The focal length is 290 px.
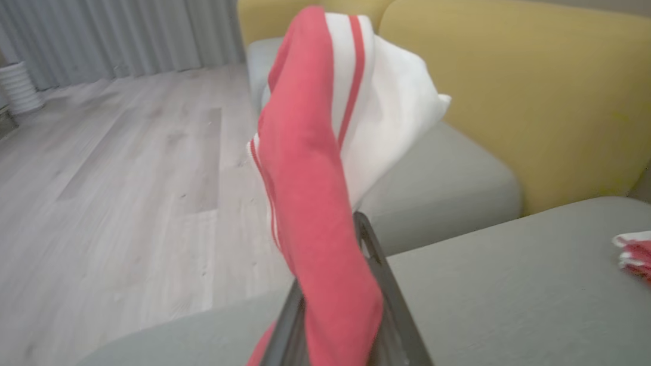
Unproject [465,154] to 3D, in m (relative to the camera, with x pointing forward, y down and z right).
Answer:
(0.764, -0.078, 0.374)

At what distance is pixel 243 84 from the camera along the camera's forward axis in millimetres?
2666

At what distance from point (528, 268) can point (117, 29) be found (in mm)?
3829

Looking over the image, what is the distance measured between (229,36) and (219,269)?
304.5 cm

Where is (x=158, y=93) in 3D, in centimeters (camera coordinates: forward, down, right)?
(261.6, -78.0, -144.8)

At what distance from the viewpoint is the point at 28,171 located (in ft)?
5.207

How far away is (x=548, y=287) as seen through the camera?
388mm

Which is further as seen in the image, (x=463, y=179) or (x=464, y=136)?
(x=464, y=136)

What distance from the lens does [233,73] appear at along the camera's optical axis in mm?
3003

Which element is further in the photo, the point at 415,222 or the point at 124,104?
the point at 124,104

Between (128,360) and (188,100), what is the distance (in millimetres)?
2339

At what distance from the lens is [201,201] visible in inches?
49.67

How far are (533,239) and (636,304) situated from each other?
158 millimetres

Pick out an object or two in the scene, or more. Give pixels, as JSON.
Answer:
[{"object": "garment", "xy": [312, 206]}]

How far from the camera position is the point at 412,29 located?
116.0 cm

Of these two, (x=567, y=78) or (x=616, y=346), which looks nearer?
(x=616, y=346)

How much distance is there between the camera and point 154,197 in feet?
4.288

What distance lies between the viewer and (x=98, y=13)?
112.10 inches
